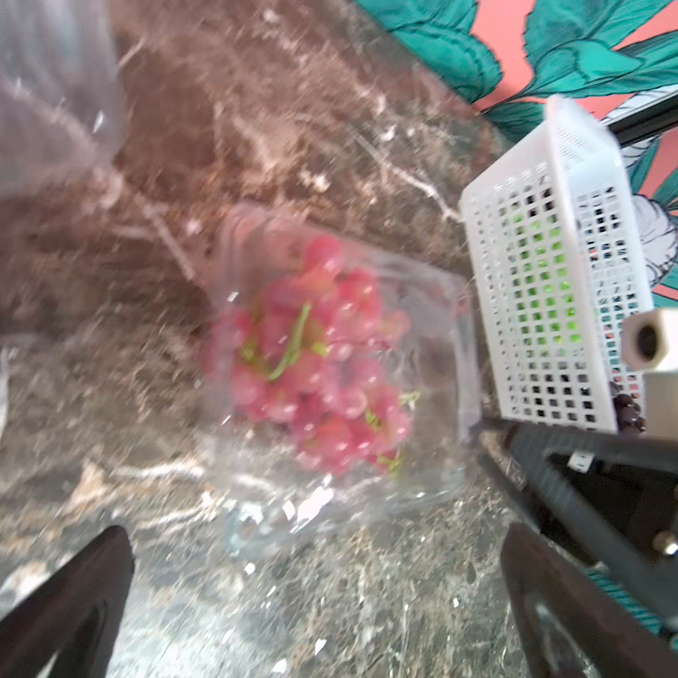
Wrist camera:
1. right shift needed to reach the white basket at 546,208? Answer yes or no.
yes
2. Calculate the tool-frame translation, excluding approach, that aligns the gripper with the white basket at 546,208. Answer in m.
right by 0.195 meters / up by 0.029 meters
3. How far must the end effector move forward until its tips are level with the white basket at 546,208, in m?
0.263 meters
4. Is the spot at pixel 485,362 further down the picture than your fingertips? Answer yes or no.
no
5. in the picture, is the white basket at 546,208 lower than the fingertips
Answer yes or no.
no
